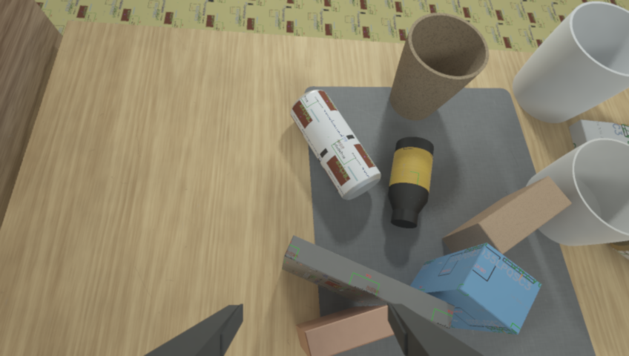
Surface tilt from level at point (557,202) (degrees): 0
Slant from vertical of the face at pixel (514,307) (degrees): 90
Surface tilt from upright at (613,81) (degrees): 1
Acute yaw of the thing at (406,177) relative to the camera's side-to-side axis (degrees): 76
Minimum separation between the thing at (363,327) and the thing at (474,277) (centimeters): 6
